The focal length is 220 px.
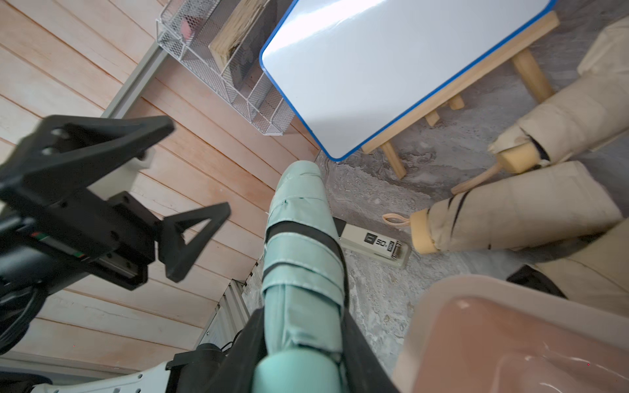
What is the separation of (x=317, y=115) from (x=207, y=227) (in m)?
0.260

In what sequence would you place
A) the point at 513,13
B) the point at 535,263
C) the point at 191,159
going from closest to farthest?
the point at 535,263 → the point at 513,13 → the point at 191,159

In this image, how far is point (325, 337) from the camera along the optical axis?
68 millimetres

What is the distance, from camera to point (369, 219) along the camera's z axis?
1.270 feet

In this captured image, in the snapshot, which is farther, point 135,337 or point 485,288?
point 135,337

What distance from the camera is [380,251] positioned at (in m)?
0.299

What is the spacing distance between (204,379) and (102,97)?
1.850ft

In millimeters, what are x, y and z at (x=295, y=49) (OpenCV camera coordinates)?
(-9, -208, 339)

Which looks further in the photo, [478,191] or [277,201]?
[478,191]

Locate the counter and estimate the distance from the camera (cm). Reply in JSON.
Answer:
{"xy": [377, 302], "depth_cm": 30.5}

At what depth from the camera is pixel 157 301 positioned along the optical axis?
1.989 ft

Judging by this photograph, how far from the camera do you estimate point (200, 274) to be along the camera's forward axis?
631mm

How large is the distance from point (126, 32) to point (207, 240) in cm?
56.0

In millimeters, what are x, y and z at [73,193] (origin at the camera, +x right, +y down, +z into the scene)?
(-133, 0, 127)

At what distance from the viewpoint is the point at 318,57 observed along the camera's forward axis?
1.089ft

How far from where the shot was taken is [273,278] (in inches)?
3.11

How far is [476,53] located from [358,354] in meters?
0.333

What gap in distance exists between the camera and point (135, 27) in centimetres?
49.0

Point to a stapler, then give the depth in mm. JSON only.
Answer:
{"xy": [374, 243], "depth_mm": 307}
